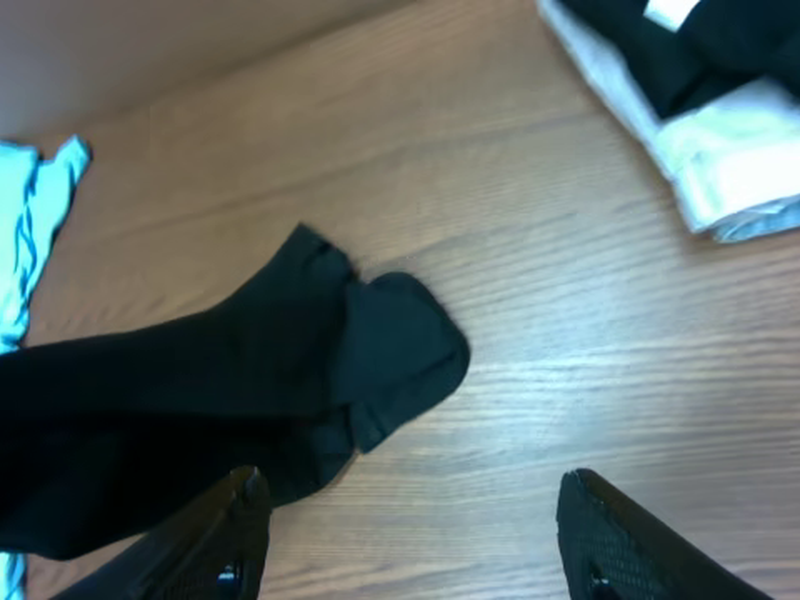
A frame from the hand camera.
### Give the two-axis move, ignoring depth, that centers the gripper on the cloth at 774,167. Answer in a sentence.
I'd say 22.3 centimetres to the right and 0.6 centimetres up.

### Find the distance between the cloth at 774,167 and the camera. Answer in a sentence.
The camera is 33.3 centimetres from the cloth at 774,167.

